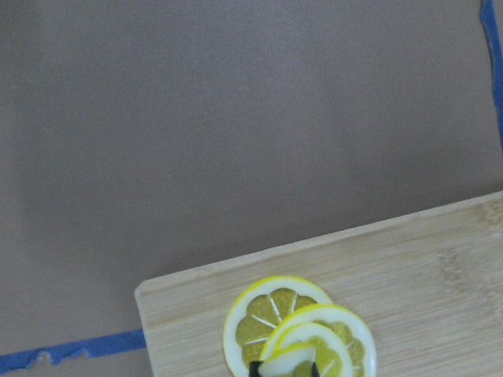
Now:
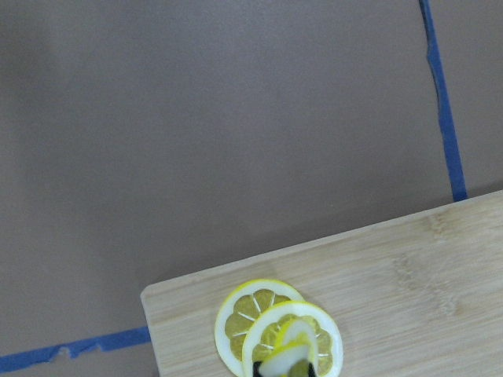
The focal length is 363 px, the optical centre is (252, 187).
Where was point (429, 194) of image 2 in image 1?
[479, 178]
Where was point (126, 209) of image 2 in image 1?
[120, 189]
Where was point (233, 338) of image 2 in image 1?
[245, 347]
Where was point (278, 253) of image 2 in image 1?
[301, 245]
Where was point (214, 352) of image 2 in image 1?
[223, 362]
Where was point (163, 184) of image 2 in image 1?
[163, 160]
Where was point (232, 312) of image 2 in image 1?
[244, 315]
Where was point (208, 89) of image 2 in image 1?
[219, 48]
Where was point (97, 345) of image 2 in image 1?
[84, 350]
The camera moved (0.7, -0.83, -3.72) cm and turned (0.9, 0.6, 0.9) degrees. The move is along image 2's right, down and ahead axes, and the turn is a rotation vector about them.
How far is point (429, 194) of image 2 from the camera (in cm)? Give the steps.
Same point in image 1: (479, 178)
Lens distortion: small
With the camera's turn undone = (479, 178) rotated by (-0.9, -0.6, -0.9) degrees = (474, 180)
Parallax in x = 474 − 429 = 45 px
Pixels from centre = 474 − 252 = 222 px
Depth = (focal length × move right − pixels from centre × move ahead) / parallax = (363 × 0.7 − 222 × (-3.72)) / 45 = (254.1 − (-825.84)) / 45 = 1079.94 / 45 = 24.0 cm
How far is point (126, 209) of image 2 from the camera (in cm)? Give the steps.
Same point in image 1: (120, 189)
Lens distortion: small
With the camera's turn undone = (120, 189) rotated by (-0.9, -0.6, -0.9) degrees = (116, 197)
Parallax in y = 197 − 209 = -12 px
Pixels from centre = 197 − 187 = 10 px
Depth = (focal length × move down − pixels from centre × move ahead) / parallax = (363 × (-0.83) − 10 × (-3.72)) / (-12) = (-301.29 − (-37.2)) / (-12) = -264.09 / (-12) = 22.0 cm
